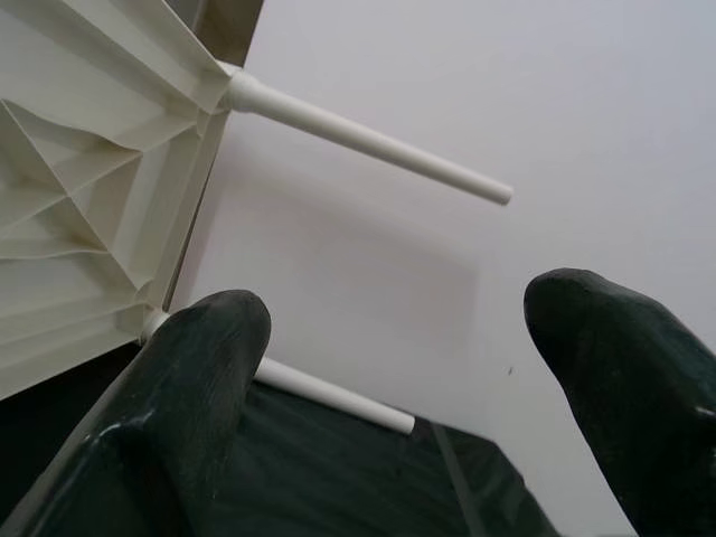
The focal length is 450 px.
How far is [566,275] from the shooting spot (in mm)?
92

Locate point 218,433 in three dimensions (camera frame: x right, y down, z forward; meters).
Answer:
(-0.022, 0.027, 0.071)

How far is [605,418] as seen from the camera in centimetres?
7.4

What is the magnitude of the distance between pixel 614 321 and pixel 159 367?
0.070 m

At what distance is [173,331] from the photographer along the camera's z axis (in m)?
0.071

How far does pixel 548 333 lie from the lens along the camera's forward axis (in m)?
0.093

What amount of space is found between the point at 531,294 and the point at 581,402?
0.026m

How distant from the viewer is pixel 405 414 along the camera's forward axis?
1.887 ft

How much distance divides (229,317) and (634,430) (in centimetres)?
6.7

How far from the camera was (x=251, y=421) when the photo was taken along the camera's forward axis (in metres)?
0.455

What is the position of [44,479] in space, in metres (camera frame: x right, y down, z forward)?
(-0.039, 0.027, 0.056)

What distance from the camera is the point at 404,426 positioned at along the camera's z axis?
1.849ft

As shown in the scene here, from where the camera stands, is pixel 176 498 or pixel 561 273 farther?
pixel 561 273

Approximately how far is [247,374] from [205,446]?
20mm

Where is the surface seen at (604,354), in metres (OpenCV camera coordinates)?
(0.040, 0.015, 0.074)

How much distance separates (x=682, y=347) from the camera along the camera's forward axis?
0.212 ft

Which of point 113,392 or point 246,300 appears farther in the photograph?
point 246,300

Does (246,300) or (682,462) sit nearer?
(682,462)

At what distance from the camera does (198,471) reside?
65 mm

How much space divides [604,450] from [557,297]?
0.029m
